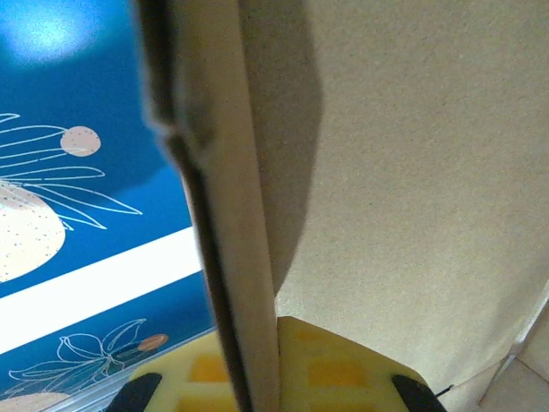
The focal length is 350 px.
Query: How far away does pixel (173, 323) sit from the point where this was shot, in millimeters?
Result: Roughly 699 mm.
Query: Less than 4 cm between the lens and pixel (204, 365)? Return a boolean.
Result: False
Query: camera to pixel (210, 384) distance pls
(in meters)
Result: About 0.060 m.
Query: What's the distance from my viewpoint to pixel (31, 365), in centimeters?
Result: I'd estimate 56.5 cm.
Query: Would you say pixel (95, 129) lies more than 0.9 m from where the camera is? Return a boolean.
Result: False
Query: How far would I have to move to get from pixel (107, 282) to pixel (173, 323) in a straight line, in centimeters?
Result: approx 22.7 cm
